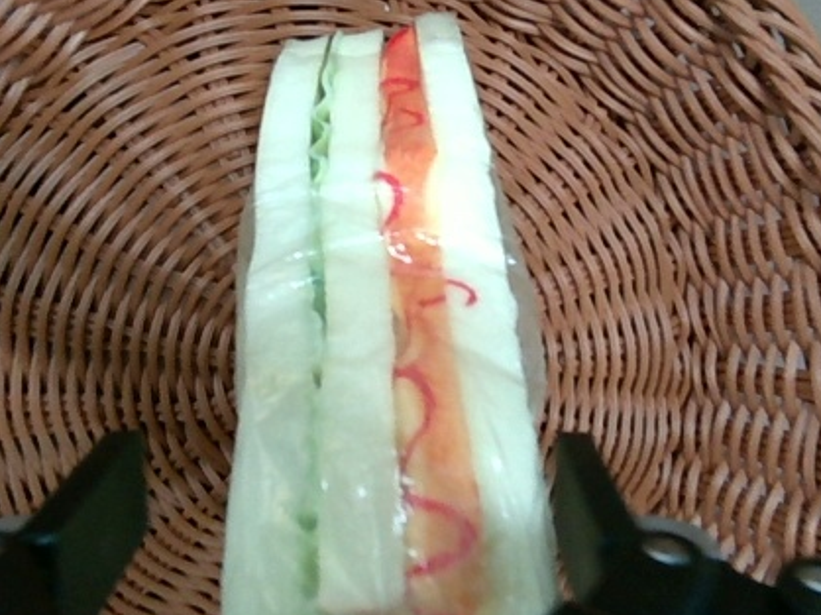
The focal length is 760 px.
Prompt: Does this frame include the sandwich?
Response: yes

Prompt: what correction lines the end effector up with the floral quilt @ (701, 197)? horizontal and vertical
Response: I can't see the floral quilt here.

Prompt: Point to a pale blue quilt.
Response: This photo doesn't show any pale blue quilt.

